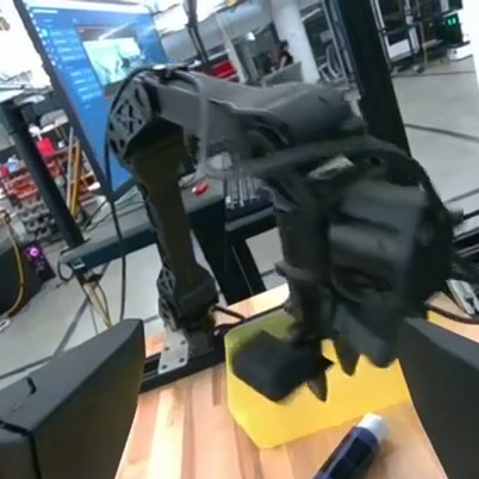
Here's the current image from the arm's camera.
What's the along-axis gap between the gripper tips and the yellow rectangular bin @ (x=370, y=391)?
12.7 in
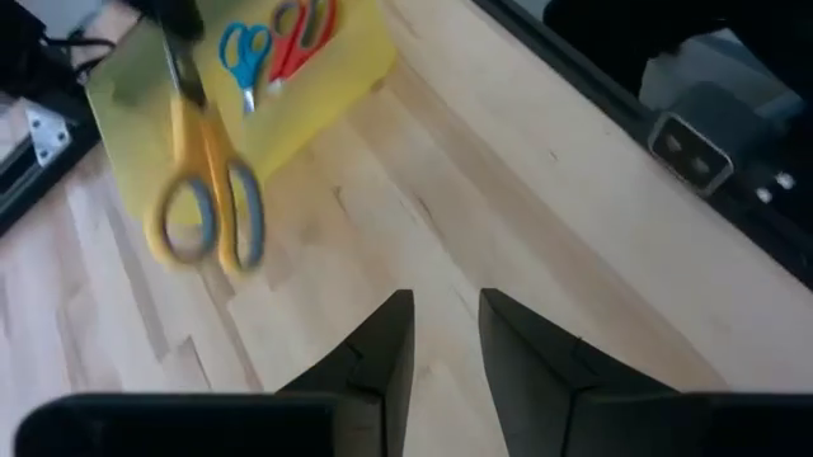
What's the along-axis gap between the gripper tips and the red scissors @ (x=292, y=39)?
12.8 in
